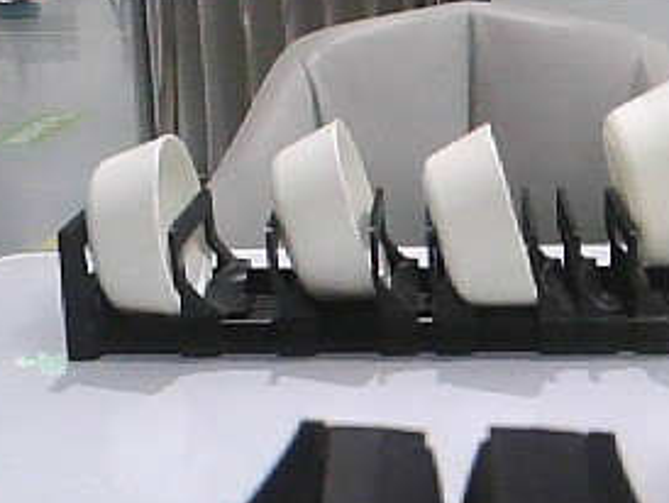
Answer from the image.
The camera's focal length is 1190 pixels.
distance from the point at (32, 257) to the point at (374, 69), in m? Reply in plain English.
Going straight from the point at (32, 257) to the point at (374, 69) covers 0.335 m.
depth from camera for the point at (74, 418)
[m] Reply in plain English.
The camera is separated from the point at (74, 418) by 0.655 m.
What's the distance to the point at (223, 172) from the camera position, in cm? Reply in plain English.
The point at (223, 172) has a depth from the camera of 99.9 cm.
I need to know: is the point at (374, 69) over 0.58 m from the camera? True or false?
true
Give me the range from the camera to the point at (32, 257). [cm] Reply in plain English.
From the lens, the point at (32, 257) is about 93.6 cm away.
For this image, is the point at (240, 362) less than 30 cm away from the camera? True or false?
false
